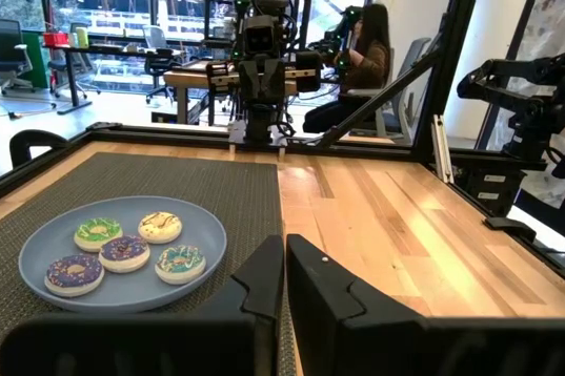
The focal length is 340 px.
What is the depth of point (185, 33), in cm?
371.3
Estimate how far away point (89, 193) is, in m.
0.54
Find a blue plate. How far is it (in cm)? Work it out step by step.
Pixel: (133, 292)
Endpoints: (20, 254), (223, 254)
Size in the image = 223 - 20 = 203 px
Real size ≈ 20.1 cm
Distance from the camera = focal length × real size / size in the image = 340 × 20.1 / 203 = 33.7 cm
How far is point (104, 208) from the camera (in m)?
0.42
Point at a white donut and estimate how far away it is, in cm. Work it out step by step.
Pixel: (161, 226)
Endpoints: (138, 227), (181, 227)
Size in the image = 181 - 138 = 43 px
Real size ≈ 4.9 cm
Distance from the camera = focal length × real size / size in the image = 340 × 4.9 / 43 = 38.7 cm
